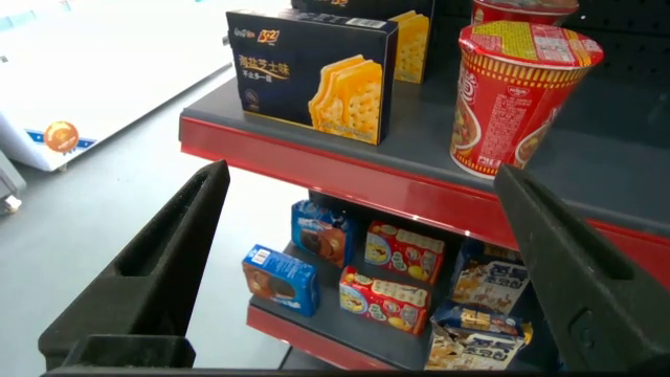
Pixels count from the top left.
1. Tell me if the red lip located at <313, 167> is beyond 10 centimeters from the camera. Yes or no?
Yes.
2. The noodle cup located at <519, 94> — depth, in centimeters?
Maybe 21.6 centimeters.
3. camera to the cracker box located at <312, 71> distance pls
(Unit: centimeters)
Its depth is about 27.7 centimeters.
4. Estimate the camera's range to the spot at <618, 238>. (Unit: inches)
That's 10.0 inches.
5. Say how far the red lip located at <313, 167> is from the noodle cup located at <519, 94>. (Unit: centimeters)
I'd say 16.9 centimeters.
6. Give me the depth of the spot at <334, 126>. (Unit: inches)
11.9 inches from the camera.
